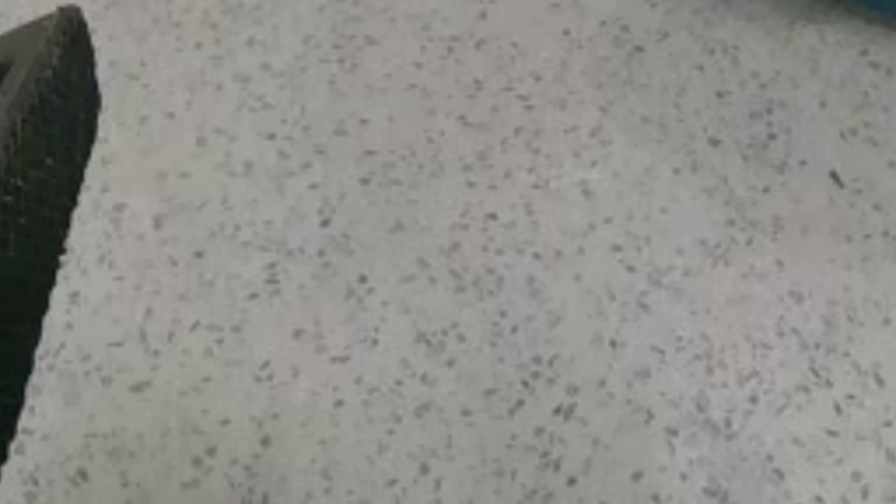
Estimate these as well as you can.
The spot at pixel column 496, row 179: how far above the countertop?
Its height is 0.000 meters.
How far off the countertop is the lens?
It's 0.259 meters up.
